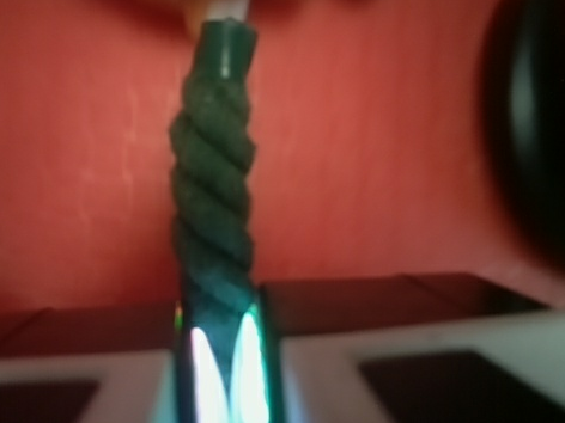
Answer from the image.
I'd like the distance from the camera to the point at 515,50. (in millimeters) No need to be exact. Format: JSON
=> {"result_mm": 86}
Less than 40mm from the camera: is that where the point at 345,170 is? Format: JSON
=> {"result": false}
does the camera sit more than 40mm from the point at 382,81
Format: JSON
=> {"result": true}
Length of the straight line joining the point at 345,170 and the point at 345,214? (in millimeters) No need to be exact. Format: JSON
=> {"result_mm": 10}
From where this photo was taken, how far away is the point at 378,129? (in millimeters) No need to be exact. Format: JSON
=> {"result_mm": 91}
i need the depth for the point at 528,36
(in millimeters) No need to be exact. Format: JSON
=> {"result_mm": 85}
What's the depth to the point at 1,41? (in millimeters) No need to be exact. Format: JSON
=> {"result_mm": 70}
